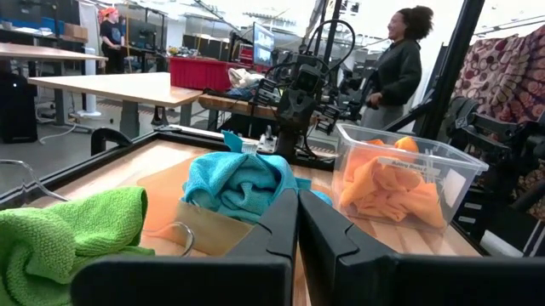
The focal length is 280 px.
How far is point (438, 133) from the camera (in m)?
0.709
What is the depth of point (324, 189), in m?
0.632
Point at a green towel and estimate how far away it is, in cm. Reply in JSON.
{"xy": [55, 237], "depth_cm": 16.4}
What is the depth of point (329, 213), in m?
0.081
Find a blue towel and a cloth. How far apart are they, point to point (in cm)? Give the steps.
Blue towel: at (237, 182), depth: about 35.1 cm
Cloth: at (388, 192), depth: about 51.8 cm
Offset in the image plane: about 26.5 cm
Depth offset = 51.8 - 35.1 = 16.7 cm
Straight-line distance = sqrt(offset in the image plane^2 + depth offset^2) = sqrt(26.5^2 + 16.7^2) = 31.3 cm
